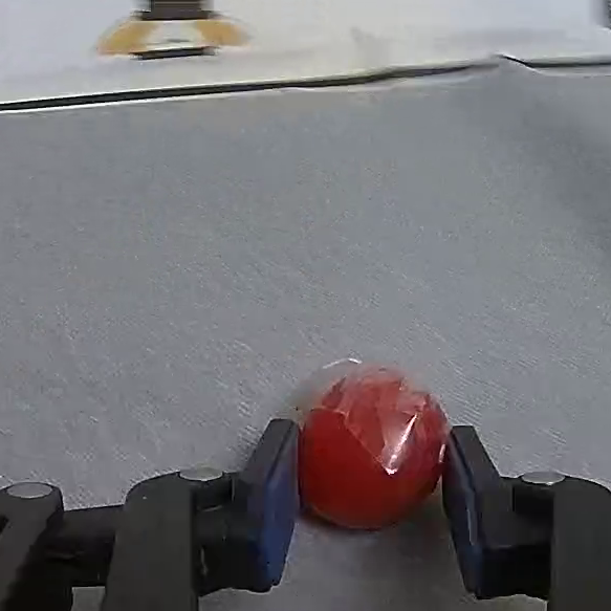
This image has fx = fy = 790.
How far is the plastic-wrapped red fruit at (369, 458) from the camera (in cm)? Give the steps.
Actual size: about 2.9 cm
Endpoints: (358, 528), (384, 368)
Size in pixels = sqrt((384 - 358)^2 + (528 - 368)^2) = 162 px
Depth = focal length * actual size / size in pixels = 790 * 2.9 / 162 = 14.1 cm
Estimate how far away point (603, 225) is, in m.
0.236
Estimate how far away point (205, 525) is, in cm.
9.7
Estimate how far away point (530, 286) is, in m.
0.213
